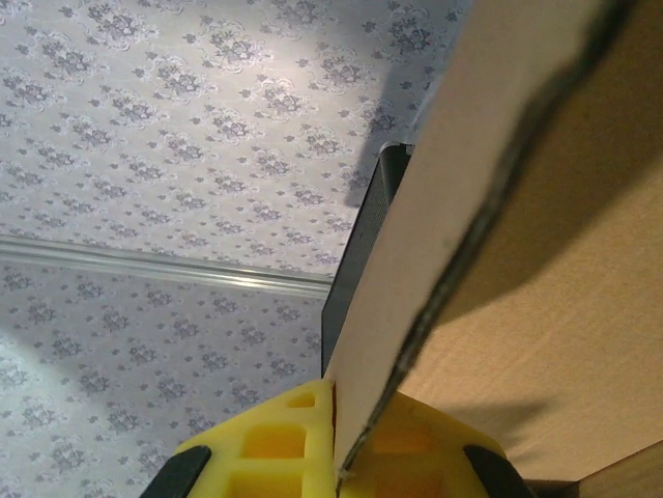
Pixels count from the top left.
the depth at point [94, 233] (m)? Roughly is fine. Leave out the unit.
0.77
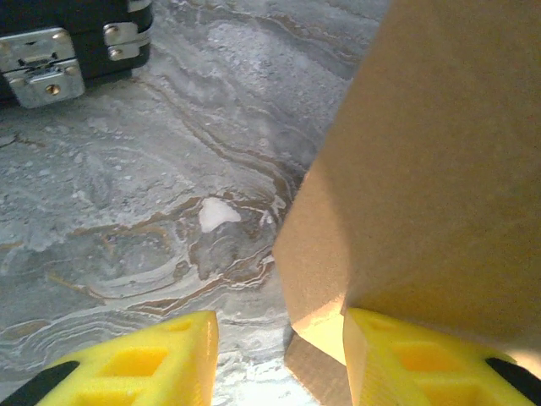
the depth at point [259, 57] (m)? Roughly is fine. Leave out the unit.
0.22
